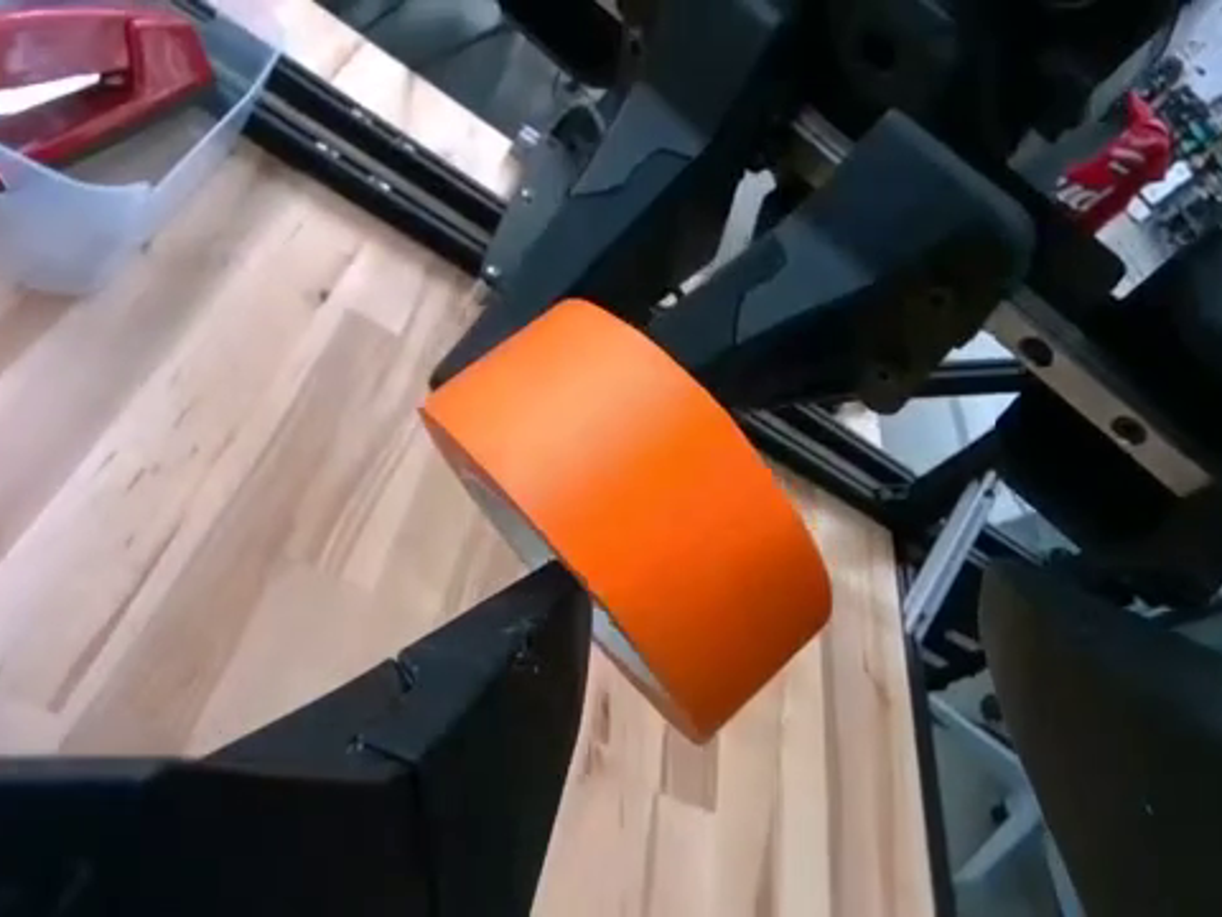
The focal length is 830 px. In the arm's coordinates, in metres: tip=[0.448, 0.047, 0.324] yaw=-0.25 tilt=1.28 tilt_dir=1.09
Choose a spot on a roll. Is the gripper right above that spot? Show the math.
Roll: pixel (635, 520)
Where the gripper would land: (792, 609)
Gap right in the image ≈ -0.028 m
Gap up in the image ≈ -0.004 m
Image right, in the arm's axes = (cos(yaw), sin(yaw)) = (cos(-0.25), sin(-0.25)) = (0.969, -0.247)
Image up, in the arm's axes = (-sin(yaw), cos(yaw)) = (0.247, 0.969)
Move = gap right × image right + gap up × image up = -0.028 × (0.969, -0.247) + (-0.004) × (0.247, 0.969) = (-0.028, 0.003) m
New position = tip + move = (0.448, 0.047) + (-0.028, 0.003) = (0.420, 0.050) m
Length of the move = √((-0.028)² + 0.003²) = 0.028 m
Lined up (within 0.02 m)? 0.028 ≥ 0.02, so no
